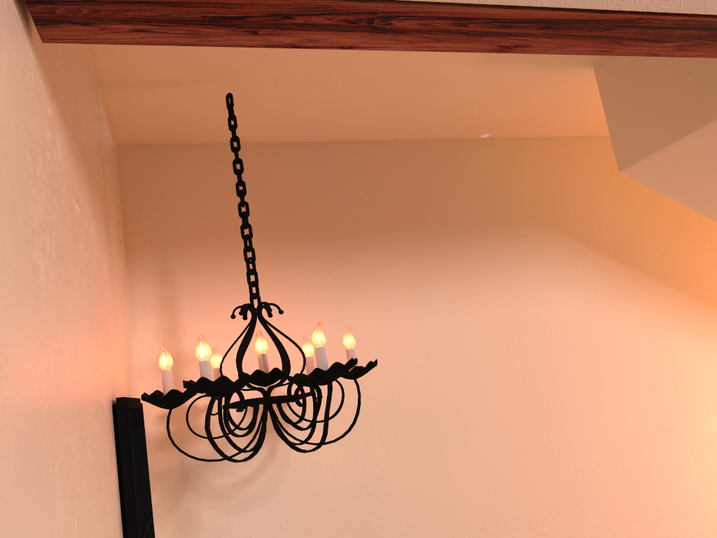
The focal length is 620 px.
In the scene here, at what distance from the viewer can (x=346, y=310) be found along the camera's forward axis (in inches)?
86.1

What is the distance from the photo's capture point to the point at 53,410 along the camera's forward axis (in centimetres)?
77

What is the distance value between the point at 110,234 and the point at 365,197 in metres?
0.97

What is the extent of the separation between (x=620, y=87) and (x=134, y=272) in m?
1.64

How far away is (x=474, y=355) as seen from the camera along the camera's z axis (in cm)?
228

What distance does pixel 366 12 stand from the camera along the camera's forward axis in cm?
94

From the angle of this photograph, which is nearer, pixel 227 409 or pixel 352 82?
pixel 227 409

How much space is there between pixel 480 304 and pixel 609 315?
1.82 feet

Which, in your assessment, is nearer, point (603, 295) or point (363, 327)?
point (363, 327)

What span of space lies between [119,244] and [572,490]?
1794 mm

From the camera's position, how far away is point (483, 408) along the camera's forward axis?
88.6 inches

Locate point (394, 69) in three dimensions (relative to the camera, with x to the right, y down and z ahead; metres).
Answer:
(0.11, -0.67, 1.86)

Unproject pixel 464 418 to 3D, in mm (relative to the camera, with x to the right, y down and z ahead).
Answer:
(381, 447, 2227)

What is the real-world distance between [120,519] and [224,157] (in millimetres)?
1318

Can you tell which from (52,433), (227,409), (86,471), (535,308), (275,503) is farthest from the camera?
(535,308)

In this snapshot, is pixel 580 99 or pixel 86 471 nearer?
pixel 86 471

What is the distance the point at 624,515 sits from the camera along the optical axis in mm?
2320

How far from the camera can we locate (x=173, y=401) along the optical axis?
155cm

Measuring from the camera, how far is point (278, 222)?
2.20 metres

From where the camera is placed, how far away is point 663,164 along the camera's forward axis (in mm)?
1821

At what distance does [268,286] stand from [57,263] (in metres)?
1.25

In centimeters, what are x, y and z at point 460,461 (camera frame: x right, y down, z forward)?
(36, 59, 220)

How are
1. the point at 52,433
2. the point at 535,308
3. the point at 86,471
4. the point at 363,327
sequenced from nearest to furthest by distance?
the point at 52,433 → the point at 86,471 → the point at 363,327 → the point at 535,308
